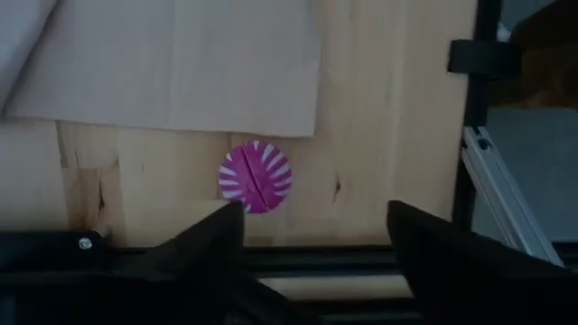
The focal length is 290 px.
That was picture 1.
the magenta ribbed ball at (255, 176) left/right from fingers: left 3.6 centimetres
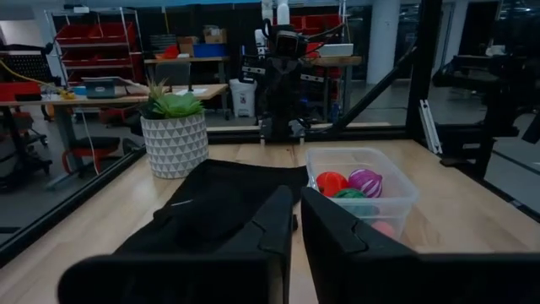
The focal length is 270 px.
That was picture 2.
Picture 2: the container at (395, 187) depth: 36.0 centimetres
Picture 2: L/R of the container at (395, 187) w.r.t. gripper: right
